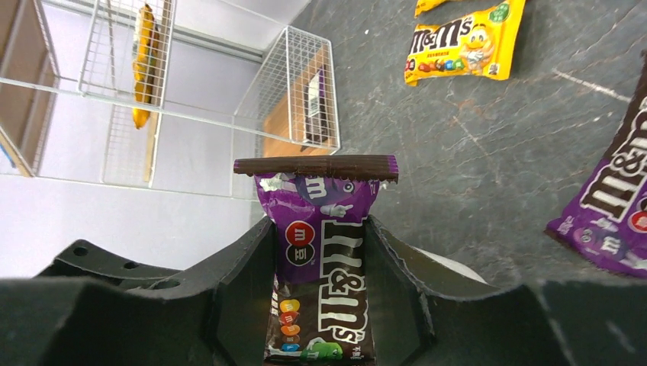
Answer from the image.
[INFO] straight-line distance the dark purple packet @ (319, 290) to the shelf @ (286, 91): 59.3 cm.
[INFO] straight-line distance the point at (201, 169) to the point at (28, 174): 37.8 cm.
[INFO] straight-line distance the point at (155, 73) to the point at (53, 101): 32.4 cm.
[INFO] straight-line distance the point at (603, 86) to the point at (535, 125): 4.5 cm.
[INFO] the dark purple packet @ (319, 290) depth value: 13.5 cm.
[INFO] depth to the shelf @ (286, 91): 67.6 cm.
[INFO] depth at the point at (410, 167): 36.2 cm.
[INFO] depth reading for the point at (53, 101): 57.0 cm.
